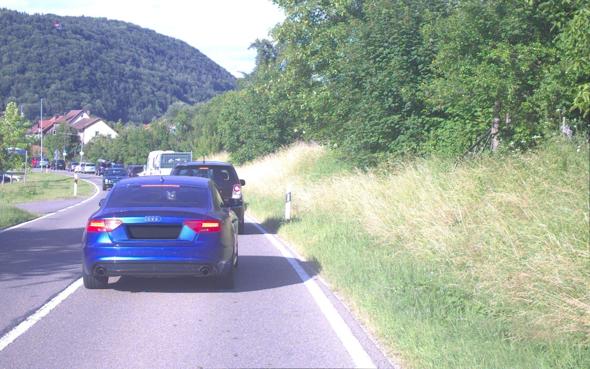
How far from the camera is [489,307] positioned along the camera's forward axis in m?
10.2

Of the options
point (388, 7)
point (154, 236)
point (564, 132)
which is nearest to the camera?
point (154, 236)

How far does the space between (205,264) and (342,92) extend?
1038 inches

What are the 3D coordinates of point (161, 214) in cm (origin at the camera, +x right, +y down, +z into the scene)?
(-149, 37, 1186)

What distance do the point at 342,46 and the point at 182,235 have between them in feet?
98.6

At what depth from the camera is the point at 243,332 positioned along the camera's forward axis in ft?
31.8

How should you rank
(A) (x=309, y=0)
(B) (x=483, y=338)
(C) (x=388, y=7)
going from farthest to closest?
(A) (x=309, y=0), (C) (x=388, y=7), (B) (x=483, y=338)

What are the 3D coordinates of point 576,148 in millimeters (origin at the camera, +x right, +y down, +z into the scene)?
(5134, -585, 19078)

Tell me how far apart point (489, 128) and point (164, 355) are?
83.6 ft

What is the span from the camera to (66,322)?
408 inches

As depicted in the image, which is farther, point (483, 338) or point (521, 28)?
point (521, 28)

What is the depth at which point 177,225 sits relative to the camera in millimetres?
11917

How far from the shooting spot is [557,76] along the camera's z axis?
22.7 metres

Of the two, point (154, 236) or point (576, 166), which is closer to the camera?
point (154, 236)

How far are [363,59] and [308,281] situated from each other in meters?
22.8

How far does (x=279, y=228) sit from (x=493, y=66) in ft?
22.1

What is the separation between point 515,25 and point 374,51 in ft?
37.5

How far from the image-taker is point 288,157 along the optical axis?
68809 mm

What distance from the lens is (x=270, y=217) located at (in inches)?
1146

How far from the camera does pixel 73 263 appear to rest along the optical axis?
16120mm

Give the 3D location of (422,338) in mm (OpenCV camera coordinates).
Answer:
(1056, 1278, 8582)

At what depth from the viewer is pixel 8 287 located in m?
13.1

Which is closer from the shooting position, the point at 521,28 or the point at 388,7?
the point at 521,28
